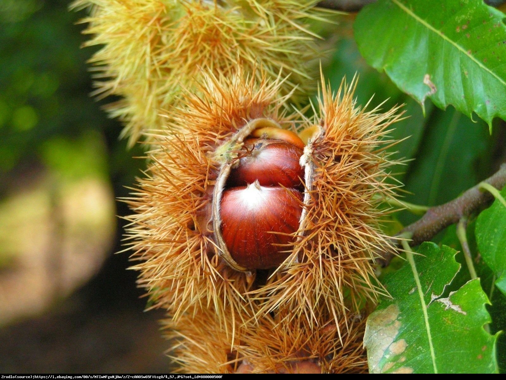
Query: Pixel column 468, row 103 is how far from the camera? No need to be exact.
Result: around 23 centimetres
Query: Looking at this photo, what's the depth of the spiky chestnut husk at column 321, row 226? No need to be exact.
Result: around 21 centimetres
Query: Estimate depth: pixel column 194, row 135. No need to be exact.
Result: around 23 centimetres
